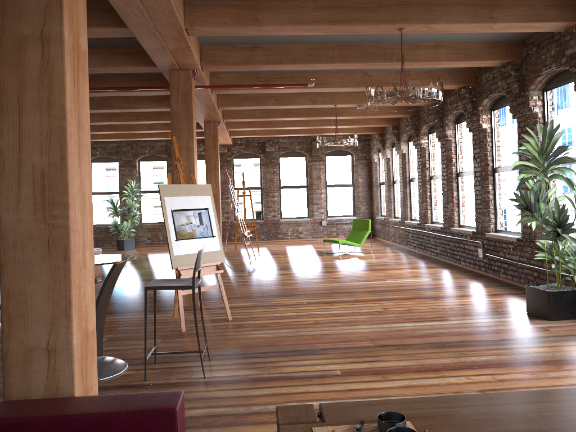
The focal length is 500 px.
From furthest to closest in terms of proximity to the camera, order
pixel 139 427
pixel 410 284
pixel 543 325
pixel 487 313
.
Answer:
pixel 410 284
pixel 487 313
pixel 543 325
pixel 139 427

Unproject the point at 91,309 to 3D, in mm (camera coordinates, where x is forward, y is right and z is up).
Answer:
(2300, -905, -536)

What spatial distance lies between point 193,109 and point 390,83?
2.76m

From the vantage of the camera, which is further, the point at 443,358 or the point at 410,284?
the point at 410,284

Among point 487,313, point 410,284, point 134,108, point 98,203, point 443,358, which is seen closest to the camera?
point 443,358

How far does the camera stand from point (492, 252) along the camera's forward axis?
7.92m

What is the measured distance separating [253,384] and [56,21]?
276cm

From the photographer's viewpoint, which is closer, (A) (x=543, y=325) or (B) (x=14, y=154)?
(B) (x=14, y=154)

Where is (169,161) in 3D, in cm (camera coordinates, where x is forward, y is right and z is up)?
(1554, -369, 99)

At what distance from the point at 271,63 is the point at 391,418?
5.43 meters

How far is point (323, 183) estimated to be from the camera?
15.9 metres

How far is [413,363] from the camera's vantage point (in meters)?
4.01

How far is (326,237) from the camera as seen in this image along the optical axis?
52.1ft

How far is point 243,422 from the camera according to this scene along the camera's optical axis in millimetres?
3062

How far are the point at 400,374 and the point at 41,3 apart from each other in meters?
3.34

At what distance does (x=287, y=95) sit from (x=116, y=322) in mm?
5409

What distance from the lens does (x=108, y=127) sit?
12151mm

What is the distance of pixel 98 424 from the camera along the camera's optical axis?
184 centimetres

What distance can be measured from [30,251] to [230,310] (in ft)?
14.1

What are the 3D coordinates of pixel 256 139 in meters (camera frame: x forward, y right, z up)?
(15.71, -1.00, 1.68)

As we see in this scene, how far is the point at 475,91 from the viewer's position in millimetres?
8223

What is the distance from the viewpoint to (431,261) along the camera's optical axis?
9.98m

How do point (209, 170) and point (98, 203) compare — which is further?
point (98, 203)
